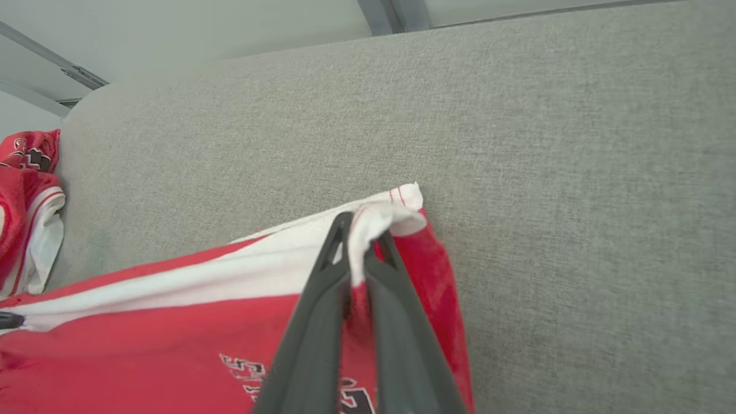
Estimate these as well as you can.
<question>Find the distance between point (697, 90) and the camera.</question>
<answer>Point (697, 90) sits about 15.6 centimeters away.</answer>
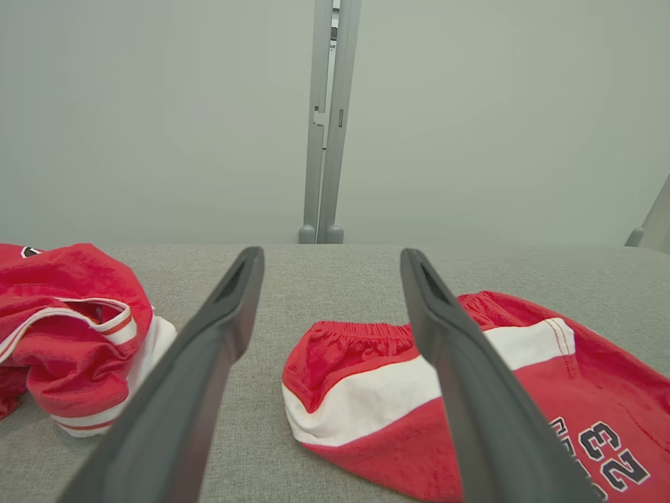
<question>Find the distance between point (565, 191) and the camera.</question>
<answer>Point (565, 191) sits about 88.6 centimeters away.</answer>
